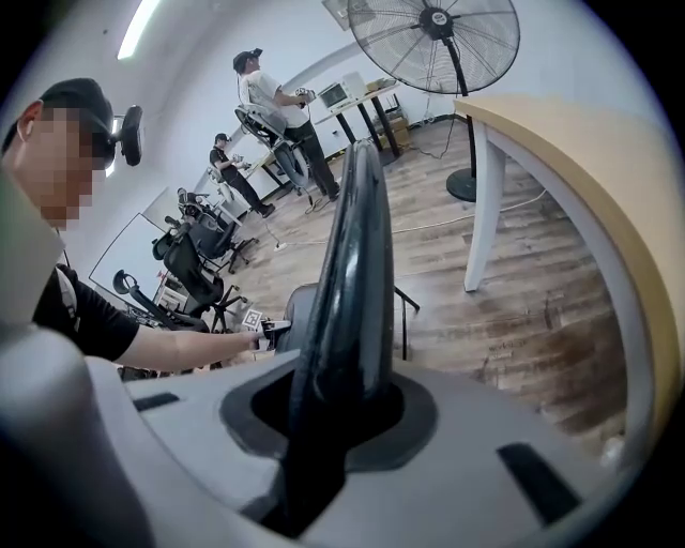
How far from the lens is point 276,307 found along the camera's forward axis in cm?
136.5

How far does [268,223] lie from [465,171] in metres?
2.73

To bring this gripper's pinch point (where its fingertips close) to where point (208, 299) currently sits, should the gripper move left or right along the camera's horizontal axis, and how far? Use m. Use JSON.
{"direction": "left", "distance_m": 1.234}

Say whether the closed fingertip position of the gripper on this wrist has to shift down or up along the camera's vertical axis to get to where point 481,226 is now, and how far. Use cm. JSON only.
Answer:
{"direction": "up", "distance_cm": 19.0}

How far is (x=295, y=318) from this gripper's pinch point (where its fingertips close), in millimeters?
504

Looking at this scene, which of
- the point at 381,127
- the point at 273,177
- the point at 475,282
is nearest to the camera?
the point at 475,282

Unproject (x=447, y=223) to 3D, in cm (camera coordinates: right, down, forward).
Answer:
(75.2, -33.2, 90.6)

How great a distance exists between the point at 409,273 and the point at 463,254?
0.34 meters

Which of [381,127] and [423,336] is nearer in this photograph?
[423,336]

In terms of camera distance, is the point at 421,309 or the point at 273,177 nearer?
the point at 421,309

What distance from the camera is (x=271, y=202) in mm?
3196

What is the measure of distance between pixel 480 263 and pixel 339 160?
2.79 metres

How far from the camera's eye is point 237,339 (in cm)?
51.4

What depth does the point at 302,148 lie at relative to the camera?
123.7cm

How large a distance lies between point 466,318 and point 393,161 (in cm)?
182.2

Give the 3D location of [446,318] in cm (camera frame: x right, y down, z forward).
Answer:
(54.9, 21.7, 67.4)

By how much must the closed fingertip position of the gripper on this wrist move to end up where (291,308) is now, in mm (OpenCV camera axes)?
(-157, 86, 512)

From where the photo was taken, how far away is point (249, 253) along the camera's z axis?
93.12 inches

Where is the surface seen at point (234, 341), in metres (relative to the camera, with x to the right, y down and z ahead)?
(-0.355, 0.247, 0.506)

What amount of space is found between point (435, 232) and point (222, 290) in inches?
79.00

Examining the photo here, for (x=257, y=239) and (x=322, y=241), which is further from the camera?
(x=257, y=239)

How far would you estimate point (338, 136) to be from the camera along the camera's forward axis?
89.82 inches

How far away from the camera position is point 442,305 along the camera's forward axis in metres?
0.71

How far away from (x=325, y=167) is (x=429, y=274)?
4.588ft

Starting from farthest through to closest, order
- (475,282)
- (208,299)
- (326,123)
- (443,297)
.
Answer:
(326,123) → (208,299) → (443,297) → (475,282)

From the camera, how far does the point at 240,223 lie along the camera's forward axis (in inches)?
147.76

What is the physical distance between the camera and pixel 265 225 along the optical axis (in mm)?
2601
